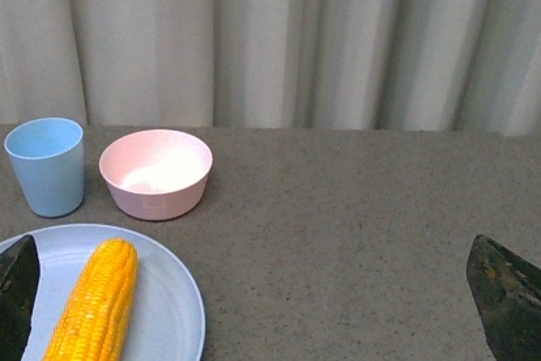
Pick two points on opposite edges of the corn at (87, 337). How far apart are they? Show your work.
Real size ≈ 4.9 cm
Edges: (57, 325), (121, 351)
Size in the image = √((121 - 57)² + (351 - 325)²) = 69 px
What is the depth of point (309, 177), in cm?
60.0
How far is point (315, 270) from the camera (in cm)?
47.4
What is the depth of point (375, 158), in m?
0.634
